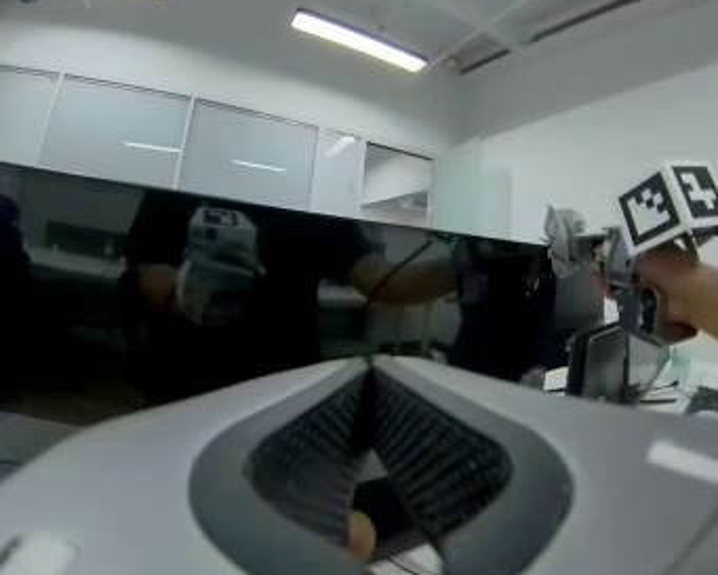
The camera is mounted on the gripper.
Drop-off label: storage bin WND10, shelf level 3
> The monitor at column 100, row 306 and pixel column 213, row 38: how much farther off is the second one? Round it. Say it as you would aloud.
one hundred ninety-five centimetres
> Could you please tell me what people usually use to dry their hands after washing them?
A towel
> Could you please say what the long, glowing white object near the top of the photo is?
A ceiling light
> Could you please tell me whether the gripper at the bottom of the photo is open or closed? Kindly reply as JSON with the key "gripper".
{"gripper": "closed"}
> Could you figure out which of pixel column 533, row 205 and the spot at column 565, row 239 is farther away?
pixel column 533, row 205
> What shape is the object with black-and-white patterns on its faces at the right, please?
A cube
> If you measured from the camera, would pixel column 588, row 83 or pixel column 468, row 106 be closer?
pixel column 588, row 83
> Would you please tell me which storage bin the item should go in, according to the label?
The item should go in storage bin WND10.
